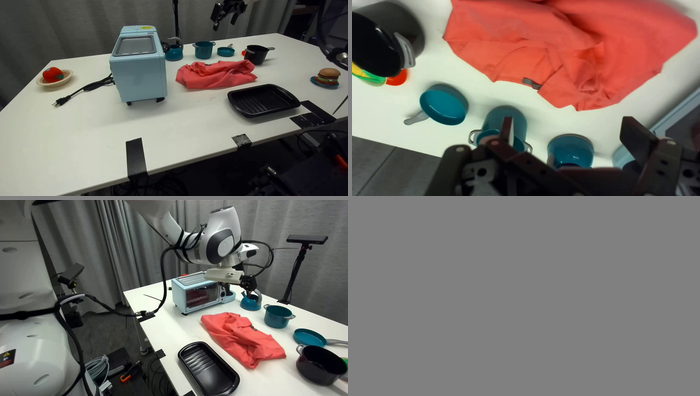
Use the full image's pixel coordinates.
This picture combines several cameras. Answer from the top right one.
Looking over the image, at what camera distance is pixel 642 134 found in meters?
0.13

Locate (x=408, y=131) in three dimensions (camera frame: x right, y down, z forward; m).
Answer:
(-0.361, 0.100, 0.608)

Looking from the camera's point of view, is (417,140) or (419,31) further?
(417,140)

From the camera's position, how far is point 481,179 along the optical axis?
11.6 centimetres

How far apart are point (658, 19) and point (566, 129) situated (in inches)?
12.38

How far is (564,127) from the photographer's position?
513 millimetres

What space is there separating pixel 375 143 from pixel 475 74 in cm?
75.6

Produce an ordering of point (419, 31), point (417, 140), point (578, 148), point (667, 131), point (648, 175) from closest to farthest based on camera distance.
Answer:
point (648, 175) < point (419, 31) < point (667, 131) < point (578, 148) < point (417, 140)

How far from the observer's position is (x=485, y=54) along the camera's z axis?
40.2 centimetres

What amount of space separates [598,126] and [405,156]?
0.86 meters

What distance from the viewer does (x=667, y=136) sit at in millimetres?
402

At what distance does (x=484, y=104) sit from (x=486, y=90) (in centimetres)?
4.6

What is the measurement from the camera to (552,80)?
408mm

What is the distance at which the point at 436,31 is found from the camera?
386 millimetres

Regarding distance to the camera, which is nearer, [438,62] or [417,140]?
[438,62]

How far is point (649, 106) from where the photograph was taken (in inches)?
17.18

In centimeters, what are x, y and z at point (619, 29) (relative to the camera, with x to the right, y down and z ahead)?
(14.4, -10.9, 31.2)
